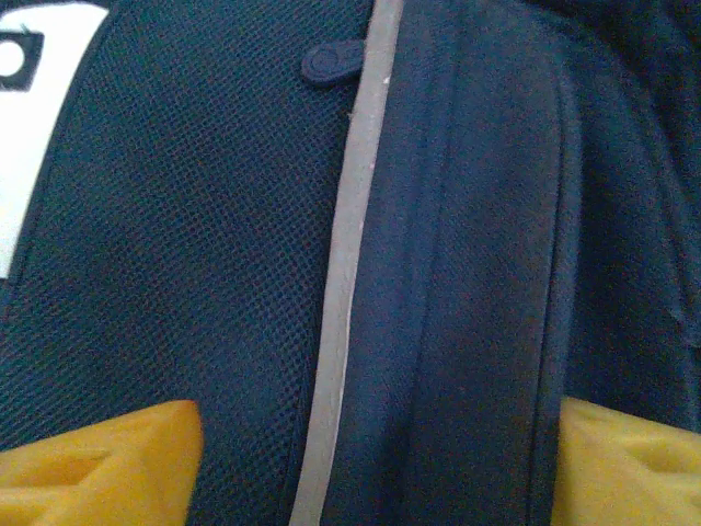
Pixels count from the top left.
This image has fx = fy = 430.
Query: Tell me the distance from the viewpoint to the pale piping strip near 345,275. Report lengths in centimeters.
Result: 10.3 centimeters
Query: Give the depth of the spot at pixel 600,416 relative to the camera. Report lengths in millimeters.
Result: 78 millimeters
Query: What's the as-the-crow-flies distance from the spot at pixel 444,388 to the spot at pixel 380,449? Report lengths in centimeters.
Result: 2.1 centimeters
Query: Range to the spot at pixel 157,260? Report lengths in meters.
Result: 0.119 meters
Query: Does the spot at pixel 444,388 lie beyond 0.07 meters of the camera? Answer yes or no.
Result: yes
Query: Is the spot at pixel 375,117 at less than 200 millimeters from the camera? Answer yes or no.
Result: yes
